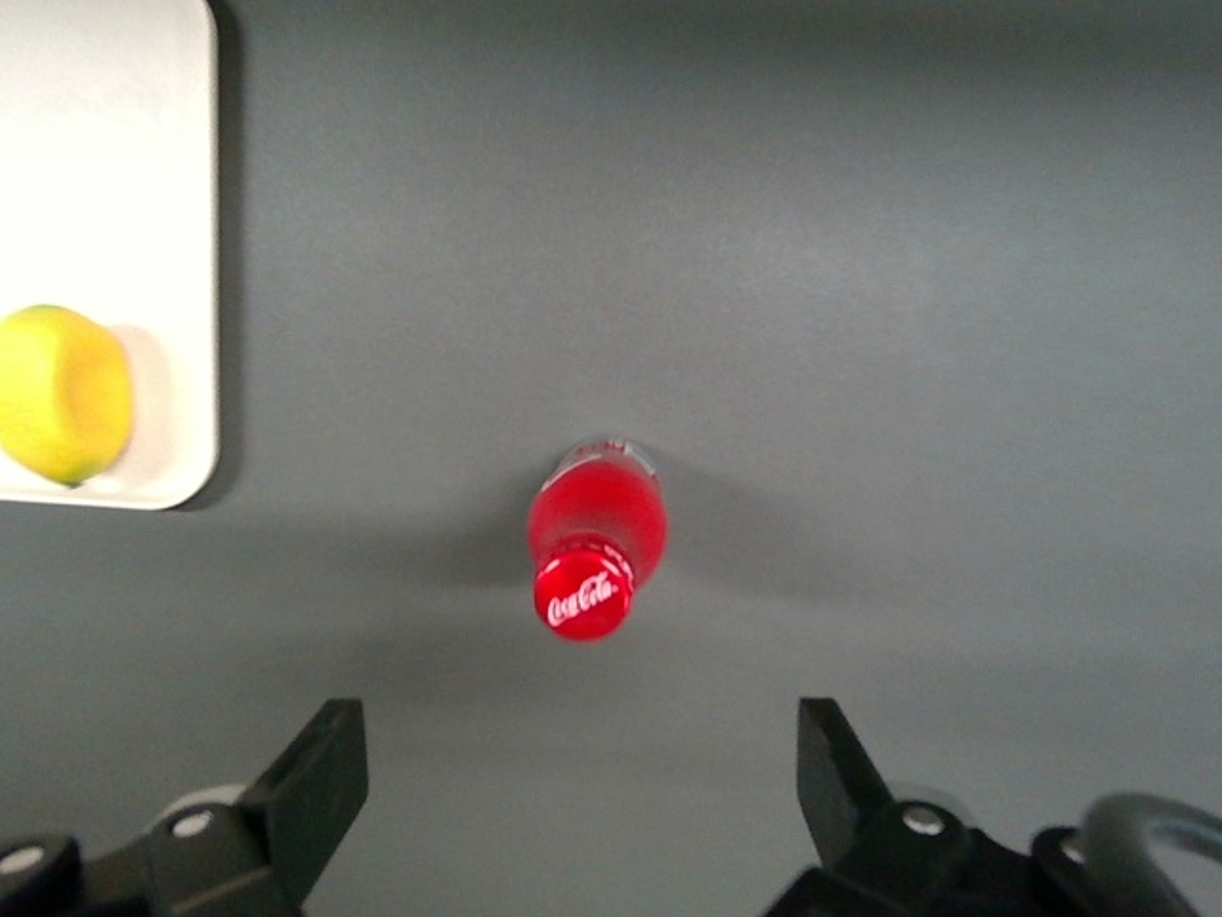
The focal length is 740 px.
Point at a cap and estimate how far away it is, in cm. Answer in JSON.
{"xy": [583, 587], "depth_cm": 19.9}
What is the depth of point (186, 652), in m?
0.38
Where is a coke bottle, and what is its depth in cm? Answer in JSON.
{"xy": [600, 554], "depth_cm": 20.2}
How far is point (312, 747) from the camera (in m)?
0.12
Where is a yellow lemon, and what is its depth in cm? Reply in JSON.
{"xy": [65, 377], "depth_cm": 32.2}
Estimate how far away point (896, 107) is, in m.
0.35
